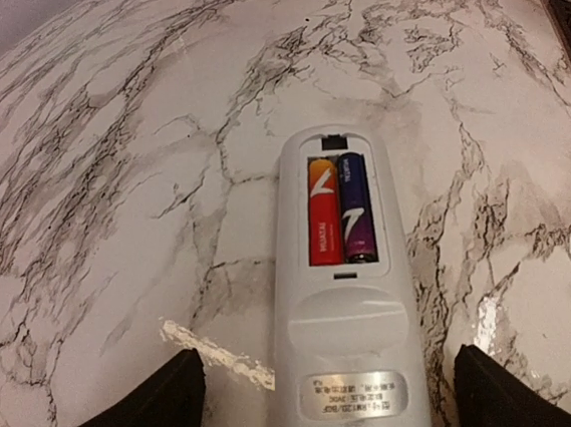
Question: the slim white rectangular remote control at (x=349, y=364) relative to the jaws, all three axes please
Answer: Right by 0.005 meters / up by 0.012 meters / back by 0.007 meters

